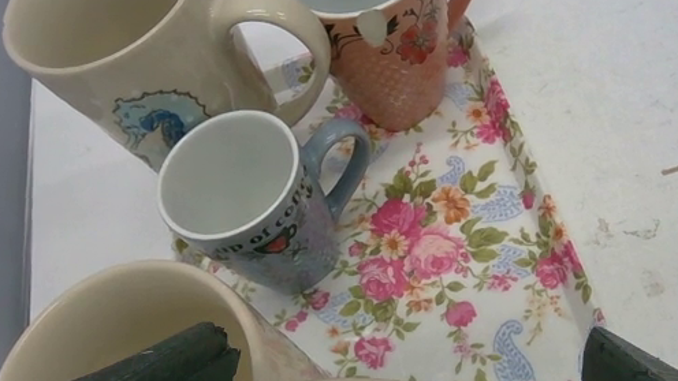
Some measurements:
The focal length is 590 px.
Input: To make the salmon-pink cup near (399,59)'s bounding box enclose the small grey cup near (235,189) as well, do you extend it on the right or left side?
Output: left
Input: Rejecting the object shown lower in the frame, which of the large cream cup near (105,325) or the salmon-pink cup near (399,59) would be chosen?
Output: the salmon-pink cup
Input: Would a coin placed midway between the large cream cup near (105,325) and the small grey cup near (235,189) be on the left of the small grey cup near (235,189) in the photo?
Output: yes
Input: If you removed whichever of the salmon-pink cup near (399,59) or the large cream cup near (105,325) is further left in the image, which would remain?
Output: the salmon-pink cup
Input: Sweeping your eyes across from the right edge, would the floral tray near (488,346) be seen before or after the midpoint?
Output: before
